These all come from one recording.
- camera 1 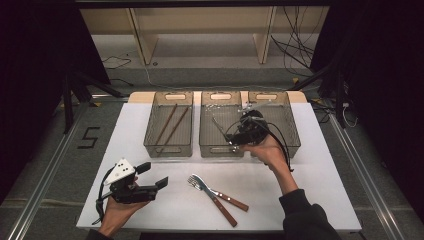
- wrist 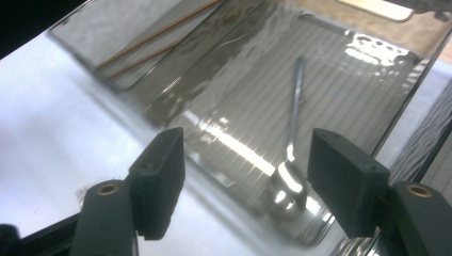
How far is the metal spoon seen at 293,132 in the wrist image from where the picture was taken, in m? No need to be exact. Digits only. 0.24
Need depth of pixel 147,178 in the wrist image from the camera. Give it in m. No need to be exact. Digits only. 0.07
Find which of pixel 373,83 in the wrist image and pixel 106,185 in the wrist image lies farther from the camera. pixel 373,83 in the wrist image
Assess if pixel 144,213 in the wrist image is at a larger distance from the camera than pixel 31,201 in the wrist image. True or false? False.
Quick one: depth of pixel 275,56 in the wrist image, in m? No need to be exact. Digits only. 0.29
